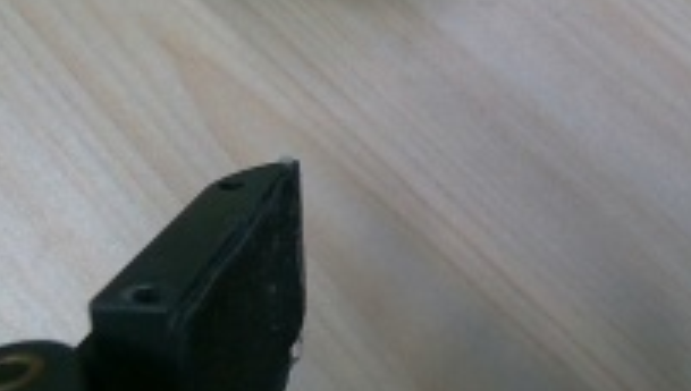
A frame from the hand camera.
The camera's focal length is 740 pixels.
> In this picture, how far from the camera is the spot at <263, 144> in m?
0.143 metres
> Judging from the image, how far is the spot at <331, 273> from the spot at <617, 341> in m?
0.052 metres
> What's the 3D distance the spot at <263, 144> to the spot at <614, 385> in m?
0.077 metres
